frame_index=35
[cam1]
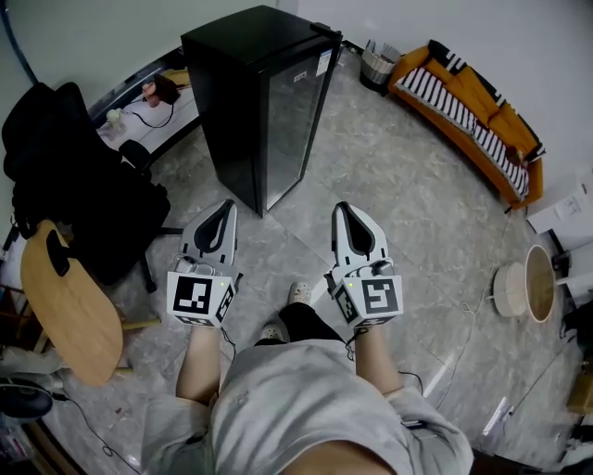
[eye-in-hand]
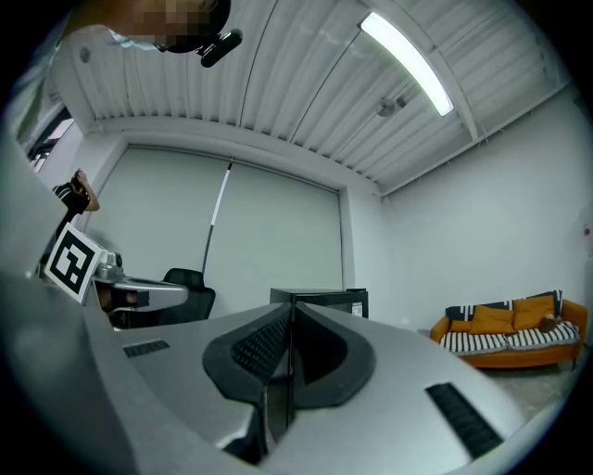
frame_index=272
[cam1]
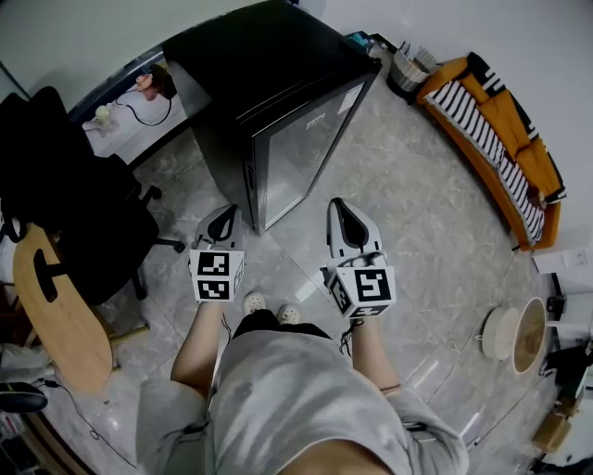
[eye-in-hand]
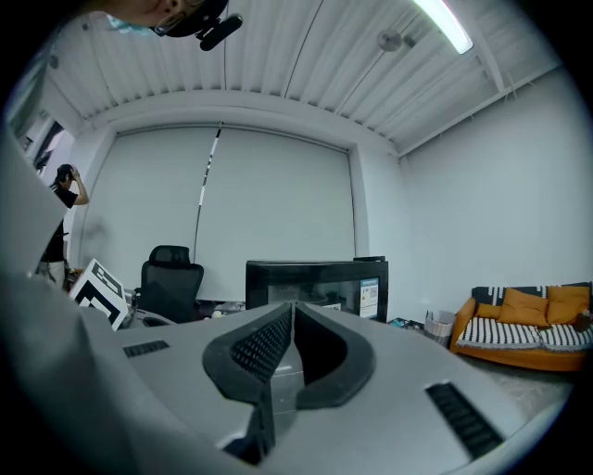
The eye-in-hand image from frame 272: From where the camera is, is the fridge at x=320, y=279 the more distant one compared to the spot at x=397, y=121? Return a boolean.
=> False
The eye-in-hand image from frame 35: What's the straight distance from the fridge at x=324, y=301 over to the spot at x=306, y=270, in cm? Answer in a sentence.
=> My estimate is 118 centimetres.
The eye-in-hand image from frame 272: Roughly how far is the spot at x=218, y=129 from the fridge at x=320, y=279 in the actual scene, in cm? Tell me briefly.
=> About 202 centimetres apart.
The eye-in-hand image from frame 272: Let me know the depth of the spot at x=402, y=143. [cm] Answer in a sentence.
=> Its depth is about 177 centimetres.
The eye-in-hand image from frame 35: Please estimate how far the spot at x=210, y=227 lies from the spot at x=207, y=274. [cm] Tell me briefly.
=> Just about 50 centimetres.
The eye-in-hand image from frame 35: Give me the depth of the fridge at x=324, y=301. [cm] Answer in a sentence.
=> It's roughly 52 centimetres from the lens.
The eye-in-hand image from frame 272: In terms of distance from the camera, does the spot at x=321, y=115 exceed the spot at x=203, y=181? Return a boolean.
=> True
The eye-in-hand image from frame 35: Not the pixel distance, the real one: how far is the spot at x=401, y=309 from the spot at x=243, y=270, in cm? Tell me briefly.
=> About 250 centimetres.
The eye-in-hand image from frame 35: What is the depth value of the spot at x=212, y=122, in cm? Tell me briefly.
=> Roughly 141 centimetres from the viewpoint.
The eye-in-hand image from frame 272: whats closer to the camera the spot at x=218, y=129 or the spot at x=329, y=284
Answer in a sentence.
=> The spot at x=329, y=284 is in front.
